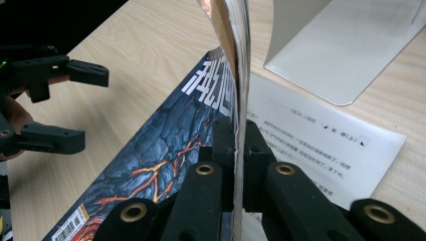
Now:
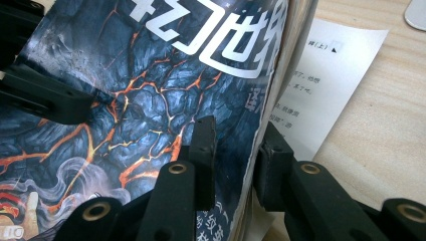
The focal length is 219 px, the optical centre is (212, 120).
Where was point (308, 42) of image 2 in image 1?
[340, 133]
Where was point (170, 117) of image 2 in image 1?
hidden
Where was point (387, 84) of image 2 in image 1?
[406, 180]
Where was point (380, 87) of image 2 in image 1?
[400, 181]
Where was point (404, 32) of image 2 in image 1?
[421, 137]
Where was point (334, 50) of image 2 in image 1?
[362, 144]
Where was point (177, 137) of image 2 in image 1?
hidden
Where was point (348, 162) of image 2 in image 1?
out of view
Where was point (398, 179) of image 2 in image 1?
out of view
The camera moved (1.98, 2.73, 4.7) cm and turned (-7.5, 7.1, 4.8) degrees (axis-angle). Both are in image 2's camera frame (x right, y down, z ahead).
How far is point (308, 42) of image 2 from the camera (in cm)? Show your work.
In image 1: (340, 133)
Lens distortion: small
Corrected for the turn = (340, 133) rotated by (7.5, -7.1, -4.8) degrees = (306, 95)
Disparity in y = 95 − 42 = 53 px
Pixels from centre = 95 − 120 = -25 px
Depth = (focal length × move down − pixels from centre × move ahead) / disparity = (219 × 2.73 − (-25) × 4.7) / 53 = (597.87 − (-117.5)) / 53 = 715.37 / 53 = 13.5 cm
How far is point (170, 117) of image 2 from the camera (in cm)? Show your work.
In image 1: hidden, so can't triangulate
Depth ≈ 13.1 cm
